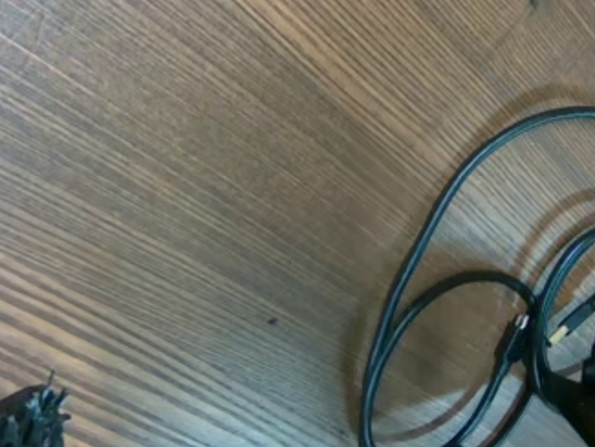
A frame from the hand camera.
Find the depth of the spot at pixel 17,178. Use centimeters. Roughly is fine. 21cm or so.
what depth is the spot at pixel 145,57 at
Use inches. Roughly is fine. Close to 8in.
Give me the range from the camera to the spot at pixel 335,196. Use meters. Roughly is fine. Approximately 0.25m.
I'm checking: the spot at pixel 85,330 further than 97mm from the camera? yes
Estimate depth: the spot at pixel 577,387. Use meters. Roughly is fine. Roughly 0.30m.
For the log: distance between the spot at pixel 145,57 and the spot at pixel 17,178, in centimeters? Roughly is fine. Estimated: 6cm.
